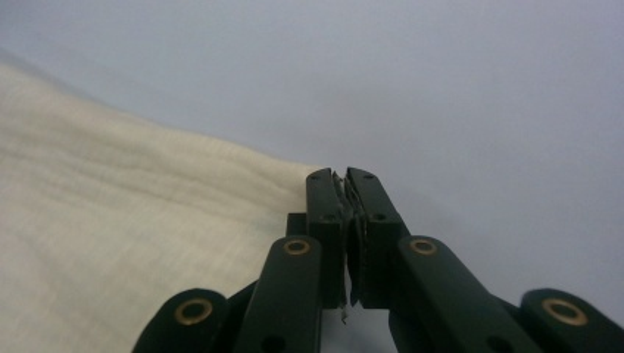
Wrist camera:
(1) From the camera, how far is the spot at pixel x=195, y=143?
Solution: Approx. 14.9cm.
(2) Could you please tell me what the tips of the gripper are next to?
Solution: The edge of a cream cloth
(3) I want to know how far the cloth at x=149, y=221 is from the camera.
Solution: Approx. 13.1cm.
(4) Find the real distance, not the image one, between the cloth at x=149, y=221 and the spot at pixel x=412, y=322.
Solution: Approx. 11.0cm.
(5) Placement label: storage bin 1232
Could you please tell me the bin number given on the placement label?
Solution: 1232
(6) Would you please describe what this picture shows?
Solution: A black robotic gripper with its jaws close together is at the edge of a cream-coloured cloth lying on a plain, pale bluish-grey surface.
